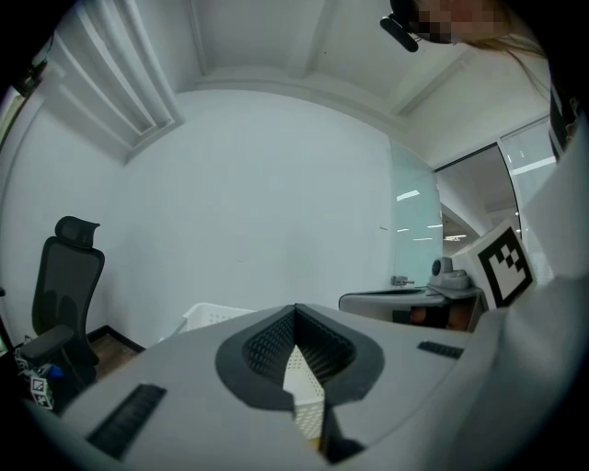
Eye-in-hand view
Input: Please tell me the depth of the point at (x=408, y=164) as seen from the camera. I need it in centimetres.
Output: 113.6cm
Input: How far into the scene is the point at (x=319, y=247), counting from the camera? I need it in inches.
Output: 36.6in
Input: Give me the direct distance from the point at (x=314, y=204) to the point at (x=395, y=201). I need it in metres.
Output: 0.787m
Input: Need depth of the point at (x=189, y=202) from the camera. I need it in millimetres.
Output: 785mm
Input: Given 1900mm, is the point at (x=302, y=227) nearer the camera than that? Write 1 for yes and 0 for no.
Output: 1
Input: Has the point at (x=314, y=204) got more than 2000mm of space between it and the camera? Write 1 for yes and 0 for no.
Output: 0
